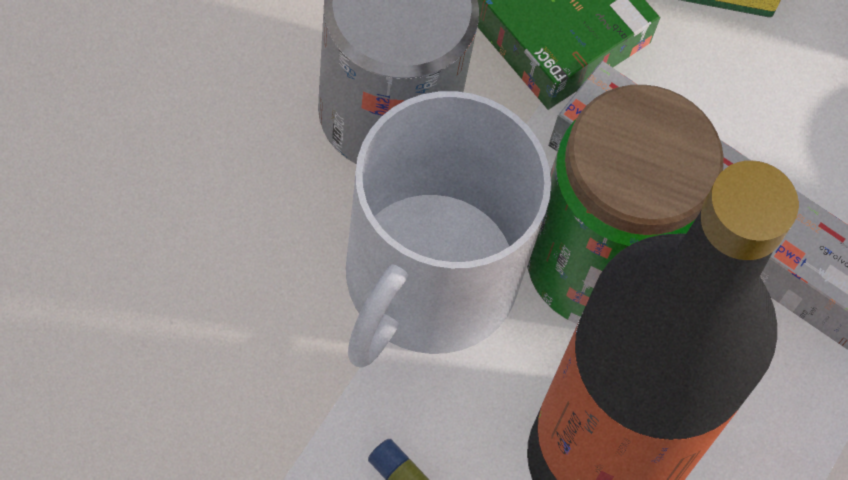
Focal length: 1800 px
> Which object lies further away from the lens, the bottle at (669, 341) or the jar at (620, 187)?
The farther one is the jar.
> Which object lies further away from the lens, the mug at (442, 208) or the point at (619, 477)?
The farther one is the mug at (442, 208).
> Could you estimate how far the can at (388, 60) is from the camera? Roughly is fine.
Somewhere near 839 mm.
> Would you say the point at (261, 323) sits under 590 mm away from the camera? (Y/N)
N
